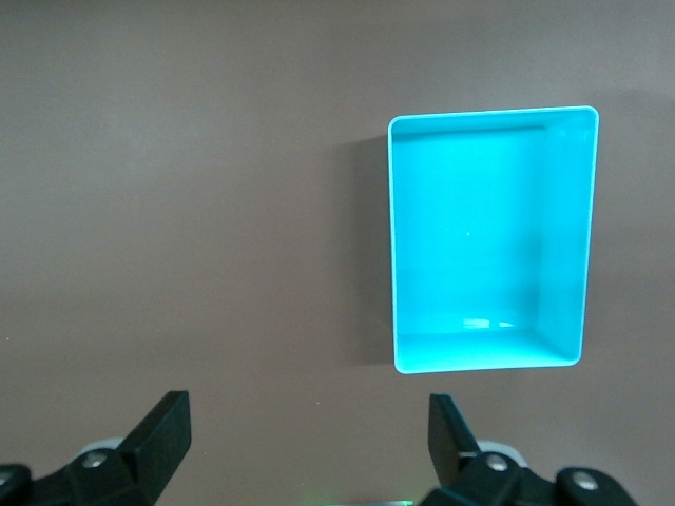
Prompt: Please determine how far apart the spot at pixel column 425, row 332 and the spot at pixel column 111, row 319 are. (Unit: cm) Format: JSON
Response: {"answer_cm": 48.5}

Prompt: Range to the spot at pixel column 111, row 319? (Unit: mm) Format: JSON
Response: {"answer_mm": 626}

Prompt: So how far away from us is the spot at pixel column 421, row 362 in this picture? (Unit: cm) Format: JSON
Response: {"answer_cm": 55.3}

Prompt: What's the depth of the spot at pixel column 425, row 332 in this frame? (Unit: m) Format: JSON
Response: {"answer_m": 0.626}

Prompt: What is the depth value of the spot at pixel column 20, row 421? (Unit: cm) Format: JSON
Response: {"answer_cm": 66.1}

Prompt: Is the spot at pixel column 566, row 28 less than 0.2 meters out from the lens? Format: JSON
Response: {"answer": false}

